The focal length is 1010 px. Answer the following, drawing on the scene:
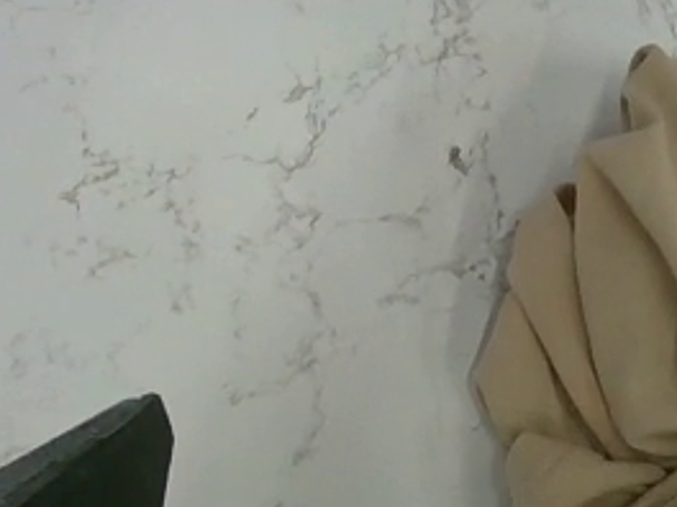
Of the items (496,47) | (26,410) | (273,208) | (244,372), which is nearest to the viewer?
(26,410)

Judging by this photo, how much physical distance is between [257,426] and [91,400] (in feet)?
0.191

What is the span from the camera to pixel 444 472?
0.379 meters

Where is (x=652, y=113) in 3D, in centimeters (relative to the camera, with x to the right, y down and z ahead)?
(11.5, -5.1, 35.8)

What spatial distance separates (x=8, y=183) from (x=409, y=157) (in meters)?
0.154

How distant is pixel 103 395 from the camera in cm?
35.7

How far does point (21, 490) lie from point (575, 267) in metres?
0.279

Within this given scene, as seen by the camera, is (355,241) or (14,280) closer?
(14,280)

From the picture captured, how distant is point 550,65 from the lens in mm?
453

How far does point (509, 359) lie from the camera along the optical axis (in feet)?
1.215

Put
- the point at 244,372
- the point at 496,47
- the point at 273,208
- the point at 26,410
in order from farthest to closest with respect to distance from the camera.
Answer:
the point at 496,47
the point at 273,208
the point at 244,372
the point at 26,410

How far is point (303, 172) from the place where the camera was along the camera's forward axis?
0.404 meters

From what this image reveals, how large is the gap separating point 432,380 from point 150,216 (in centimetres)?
12.3

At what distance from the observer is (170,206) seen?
38.6 centimetres

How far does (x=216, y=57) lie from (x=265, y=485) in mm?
170

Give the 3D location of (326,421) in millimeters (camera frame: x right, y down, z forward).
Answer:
(-4, 62, 374)

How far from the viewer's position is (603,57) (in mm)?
462

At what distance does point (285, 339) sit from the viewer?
0.380m

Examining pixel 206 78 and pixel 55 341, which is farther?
pixel 206 78

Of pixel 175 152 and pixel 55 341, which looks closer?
pixel 55 341

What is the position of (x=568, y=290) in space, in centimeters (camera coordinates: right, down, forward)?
(8.4, 1.4, 36.1)

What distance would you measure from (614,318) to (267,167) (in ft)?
0.482

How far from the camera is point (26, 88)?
38.6 centimetres
